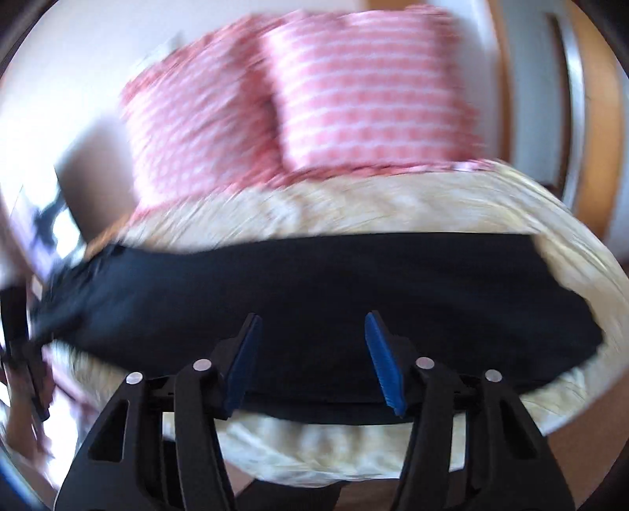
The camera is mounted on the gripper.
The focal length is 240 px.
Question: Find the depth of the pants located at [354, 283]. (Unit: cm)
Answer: ~19.7 centimetres

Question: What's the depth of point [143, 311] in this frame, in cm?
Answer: ~22.6 centimetres

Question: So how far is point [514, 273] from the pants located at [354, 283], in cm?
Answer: ~15.0 centimetres

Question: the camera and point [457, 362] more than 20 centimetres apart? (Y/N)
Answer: N

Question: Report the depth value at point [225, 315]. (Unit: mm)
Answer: ~200 millimetres

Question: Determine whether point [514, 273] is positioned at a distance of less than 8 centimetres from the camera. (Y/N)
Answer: N

